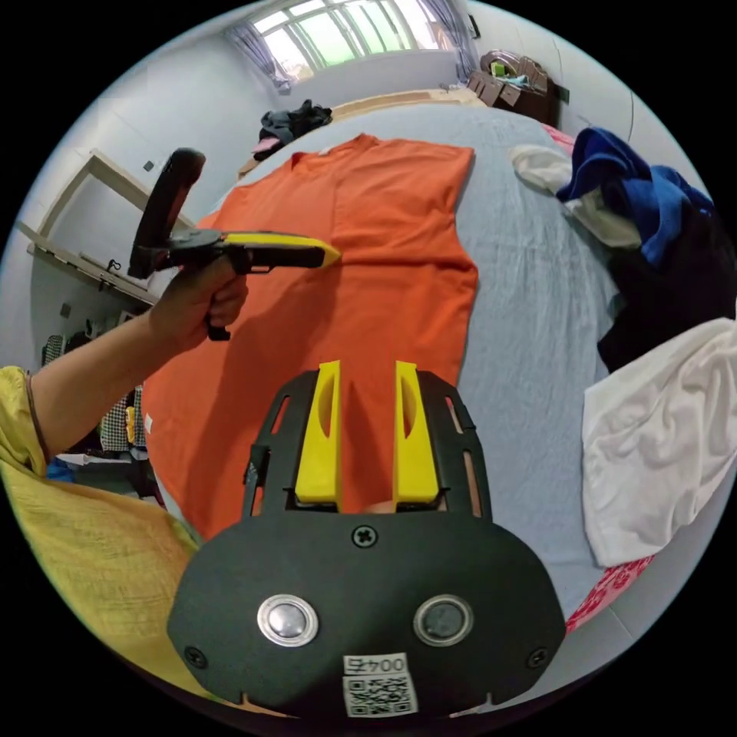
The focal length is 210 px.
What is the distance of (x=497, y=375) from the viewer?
0.186 metres

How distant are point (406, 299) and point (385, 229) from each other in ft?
0.382

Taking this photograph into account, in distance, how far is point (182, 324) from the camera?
17.2cm

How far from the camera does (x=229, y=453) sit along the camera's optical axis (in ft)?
0.861

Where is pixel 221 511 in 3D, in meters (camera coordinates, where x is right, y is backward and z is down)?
(-0.239, -0.252, 0.218)

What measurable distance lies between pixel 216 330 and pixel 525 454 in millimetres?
354

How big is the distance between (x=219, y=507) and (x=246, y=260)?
35.5cm

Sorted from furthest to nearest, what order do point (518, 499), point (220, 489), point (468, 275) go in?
point (220, 489)
point (468, 275)
point (518, 499)

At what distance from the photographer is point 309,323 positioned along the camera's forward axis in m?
0.261

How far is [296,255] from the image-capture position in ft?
0.645

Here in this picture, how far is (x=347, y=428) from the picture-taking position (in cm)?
21.8

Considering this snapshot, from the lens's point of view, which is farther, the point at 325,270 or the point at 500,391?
the point at 325,270

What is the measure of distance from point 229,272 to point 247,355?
0.140 metres

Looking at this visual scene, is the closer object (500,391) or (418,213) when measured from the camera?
(500,391)

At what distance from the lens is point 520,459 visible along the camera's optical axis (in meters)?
0.164

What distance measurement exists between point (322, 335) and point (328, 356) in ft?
0.100

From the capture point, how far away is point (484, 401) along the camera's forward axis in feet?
0.607

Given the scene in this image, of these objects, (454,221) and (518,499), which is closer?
(518,499)

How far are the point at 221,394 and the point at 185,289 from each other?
0.181 metres

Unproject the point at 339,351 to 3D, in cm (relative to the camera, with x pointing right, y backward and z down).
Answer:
(-3.5, -23.9, -2.7)

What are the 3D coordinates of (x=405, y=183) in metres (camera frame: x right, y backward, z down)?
(0.055, -0.256, -0.301)

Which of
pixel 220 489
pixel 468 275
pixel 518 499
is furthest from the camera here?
pixel 220 489

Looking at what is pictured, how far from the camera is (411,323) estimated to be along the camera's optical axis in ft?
0.721
